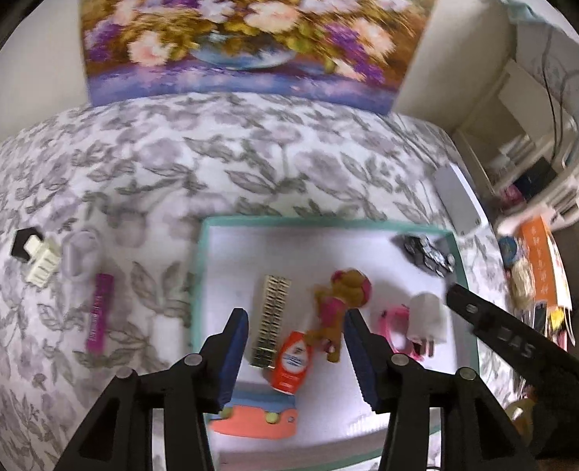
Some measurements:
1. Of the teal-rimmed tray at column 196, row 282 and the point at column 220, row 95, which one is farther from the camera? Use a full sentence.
In terms of distance to the camera, between the point at column 220, row 95 and the teal-rimmed tray at column 196, row 282 the larger belongs to the point at column 220, row 95.
